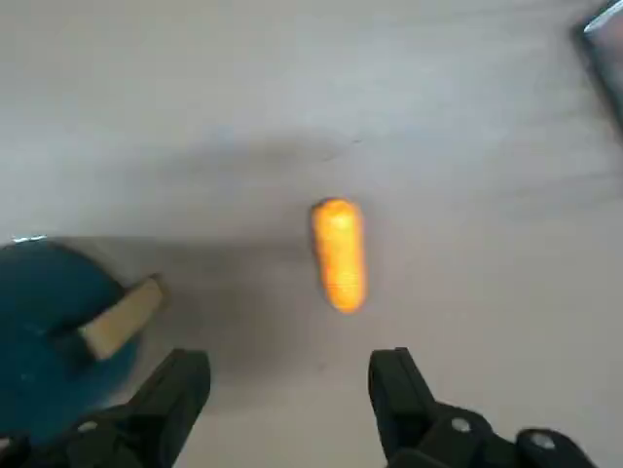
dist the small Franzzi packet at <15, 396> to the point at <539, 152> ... not visible
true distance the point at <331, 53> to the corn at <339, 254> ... 21.0 cm
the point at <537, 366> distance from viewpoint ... 48.7 cm
